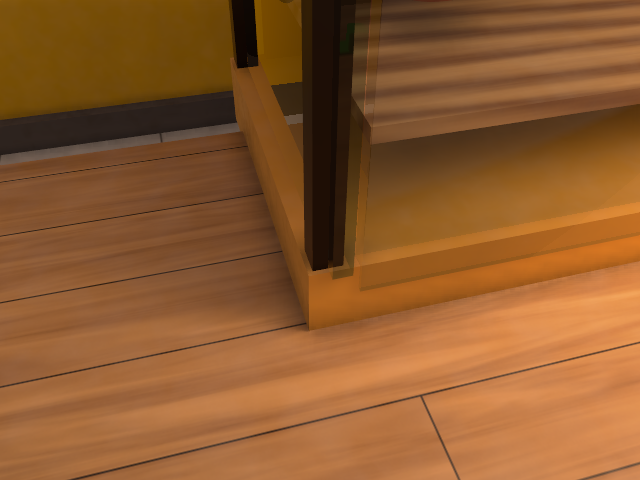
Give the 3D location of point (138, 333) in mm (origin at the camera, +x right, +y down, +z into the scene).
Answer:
(-182, 94, 616)

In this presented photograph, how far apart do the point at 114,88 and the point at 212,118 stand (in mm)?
385

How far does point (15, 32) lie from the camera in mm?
2104

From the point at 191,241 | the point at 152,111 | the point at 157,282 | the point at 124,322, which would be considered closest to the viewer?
the point at 124,322

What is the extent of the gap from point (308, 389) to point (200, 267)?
20.0cm

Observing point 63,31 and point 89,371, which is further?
point 63,31

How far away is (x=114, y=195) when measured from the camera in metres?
0.777

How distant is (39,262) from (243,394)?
0.978ft

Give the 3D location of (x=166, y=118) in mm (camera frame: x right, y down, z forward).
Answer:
(-605, -479, 2416)

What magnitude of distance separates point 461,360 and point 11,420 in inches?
16.40

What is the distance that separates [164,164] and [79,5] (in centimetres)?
158.0

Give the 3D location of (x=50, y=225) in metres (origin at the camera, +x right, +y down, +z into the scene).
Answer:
(-0.323, -0.017, 0.734)

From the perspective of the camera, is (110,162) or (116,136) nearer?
(110,162)

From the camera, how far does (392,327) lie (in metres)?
0.624

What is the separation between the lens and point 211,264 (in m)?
0.688

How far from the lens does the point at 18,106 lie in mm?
2277

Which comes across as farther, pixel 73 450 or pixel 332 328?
pixel 332 328

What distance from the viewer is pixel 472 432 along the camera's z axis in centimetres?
53.8

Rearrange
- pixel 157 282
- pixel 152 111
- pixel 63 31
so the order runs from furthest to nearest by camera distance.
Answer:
pixel 152 111
pixel 63 31
pixel 157 282

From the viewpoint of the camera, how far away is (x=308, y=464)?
0.515 metres

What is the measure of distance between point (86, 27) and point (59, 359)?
1875 millimetres

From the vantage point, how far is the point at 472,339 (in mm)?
613

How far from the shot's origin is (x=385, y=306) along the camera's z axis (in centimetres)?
62.7
